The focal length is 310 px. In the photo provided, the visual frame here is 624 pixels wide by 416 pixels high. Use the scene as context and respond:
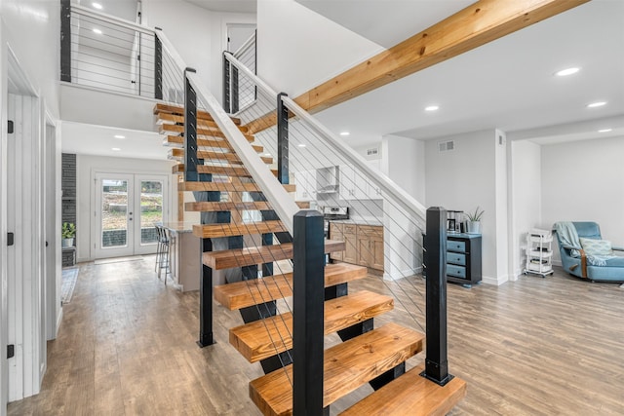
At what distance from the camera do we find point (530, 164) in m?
5.65

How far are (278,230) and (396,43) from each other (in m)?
1.74

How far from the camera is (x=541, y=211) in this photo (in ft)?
19.8

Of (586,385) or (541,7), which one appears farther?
(586,385)

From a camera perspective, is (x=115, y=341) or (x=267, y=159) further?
(x=267, y=159)

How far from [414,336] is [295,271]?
3.78 ft

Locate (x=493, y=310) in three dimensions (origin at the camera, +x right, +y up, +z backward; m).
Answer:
(2.12, -1.20, -3.57)

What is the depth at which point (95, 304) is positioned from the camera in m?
3.88

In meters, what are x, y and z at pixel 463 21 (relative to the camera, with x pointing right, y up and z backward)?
(1.00, 1.23, -2.02)

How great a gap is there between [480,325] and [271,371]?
248cm

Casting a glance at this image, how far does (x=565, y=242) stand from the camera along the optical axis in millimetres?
5113

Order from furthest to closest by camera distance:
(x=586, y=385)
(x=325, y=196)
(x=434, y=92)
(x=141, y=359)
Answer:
(x=325, y=196) > (x=434, y=92) > (x=141, y=359) > (x=586, y=385)

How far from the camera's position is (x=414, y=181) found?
553cm

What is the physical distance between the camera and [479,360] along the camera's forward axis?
2.44 m

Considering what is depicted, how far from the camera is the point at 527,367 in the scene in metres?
2.34

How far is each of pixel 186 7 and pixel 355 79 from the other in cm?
475

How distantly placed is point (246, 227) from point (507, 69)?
100.0 inches

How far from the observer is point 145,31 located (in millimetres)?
4477

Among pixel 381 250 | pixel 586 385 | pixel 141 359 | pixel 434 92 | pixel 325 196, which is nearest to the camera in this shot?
pixel 586 385

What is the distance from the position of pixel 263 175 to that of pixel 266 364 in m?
1.02

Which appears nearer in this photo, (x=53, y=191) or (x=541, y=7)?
(x=541, y=7)

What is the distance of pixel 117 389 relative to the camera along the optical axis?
6.91ft

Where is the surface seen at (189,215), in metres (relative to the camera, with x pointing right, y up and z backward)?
(-2.97, -0.19, -7.43)
